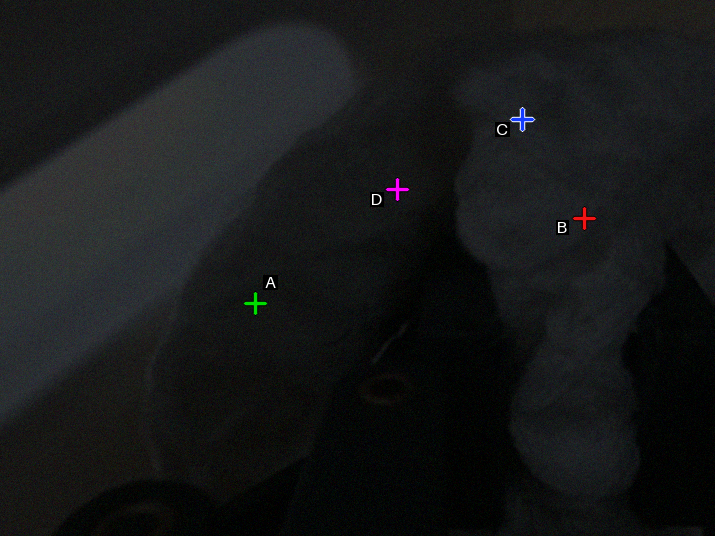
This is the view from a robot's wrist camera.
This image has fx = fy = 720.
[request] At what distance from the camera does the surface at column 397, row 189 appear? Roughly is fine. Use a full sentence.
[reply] The range from the camera to the surface at column 397, row 189 is 94 millimetres.
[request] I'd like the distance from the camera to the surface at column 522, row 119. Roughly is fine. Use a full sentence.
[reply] Seen from the camera, the surface at column 522, row 119 lies at a depth of 83 millimetres.
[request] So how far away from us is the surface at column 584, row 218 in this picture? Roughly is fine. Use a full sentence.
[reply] The surface at column 584, row 218 appears at a camera distance of 79 millimetres.
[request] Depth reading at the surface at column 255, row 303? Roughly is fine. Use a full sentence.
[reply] The camera sees the surface at column 255, row 303 at a depth of 99 millimetres.
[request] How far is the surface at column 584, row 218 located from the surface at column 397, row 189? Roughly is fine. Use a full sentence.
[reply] The straight-line distance between the surface at column 584, row 218 and the surface at column 397, row 189 is 26 millimetres.
